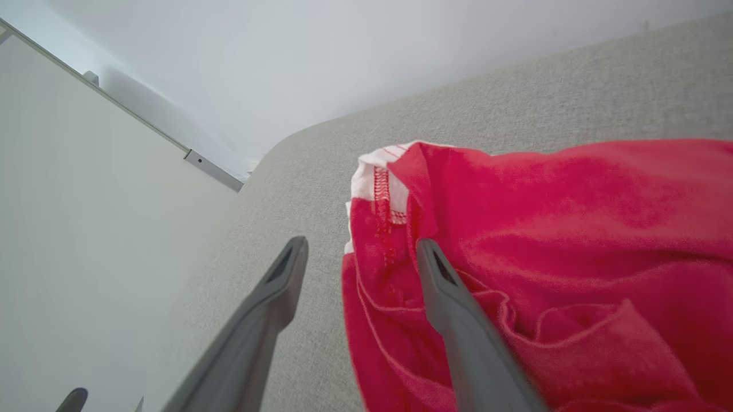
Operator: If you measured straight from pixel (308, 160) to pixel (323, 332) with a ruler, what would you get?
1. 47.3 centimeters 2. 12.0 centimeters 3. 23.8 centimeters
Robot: 3
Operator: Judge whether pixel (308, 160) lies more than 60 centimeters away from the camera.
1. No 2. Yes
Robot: 1
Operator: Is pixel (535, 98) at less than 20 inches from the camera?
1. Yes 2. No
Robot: 1
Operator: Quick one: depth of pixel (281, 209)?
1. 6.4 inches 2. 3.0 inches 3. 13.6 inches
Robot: 3
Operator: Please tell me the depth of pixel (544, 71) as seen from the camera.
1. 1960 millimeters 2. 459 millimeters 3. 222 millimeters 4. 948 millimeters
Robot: 3
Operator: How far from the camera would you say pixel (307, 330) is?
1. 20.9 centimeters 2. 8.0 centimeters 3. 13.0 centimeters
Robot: 1
